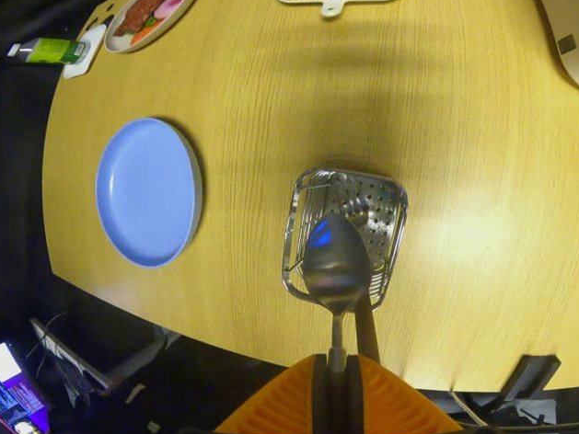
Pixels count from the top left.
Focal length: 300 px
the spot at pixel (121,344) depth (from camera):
1.130m
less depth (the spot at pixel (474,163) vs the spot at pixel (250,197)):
the spot at pixel (474,163)
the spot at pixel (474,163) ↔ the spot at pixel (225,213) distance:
0.270m
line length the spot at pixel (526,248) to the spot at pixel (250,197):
0.294m
